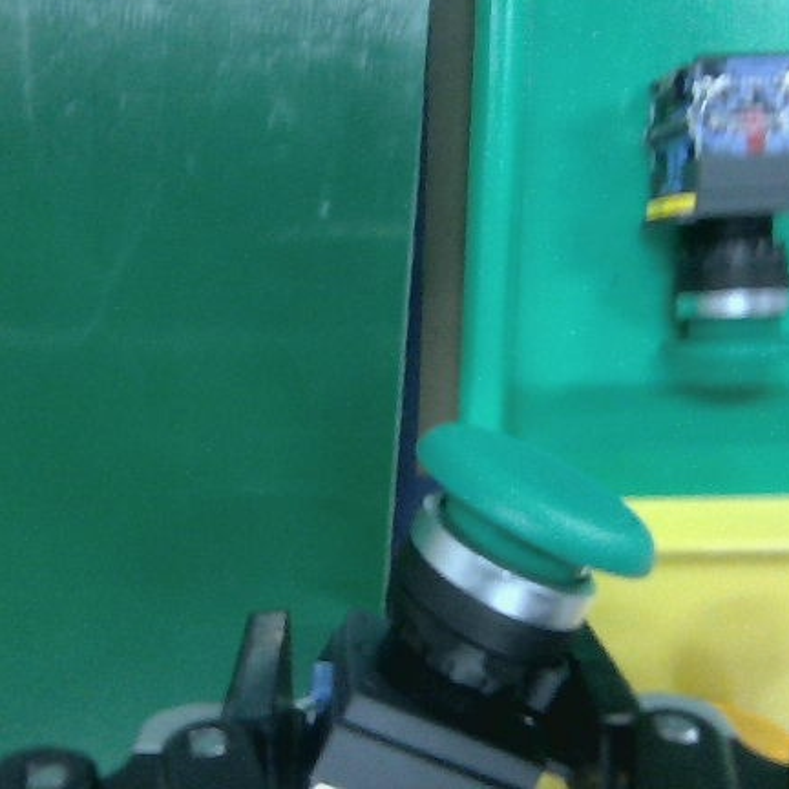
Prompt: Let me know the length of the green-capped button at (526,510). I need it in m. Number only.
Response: 0.040

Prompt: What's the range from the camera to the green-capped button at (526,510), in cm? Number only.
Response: 12.9

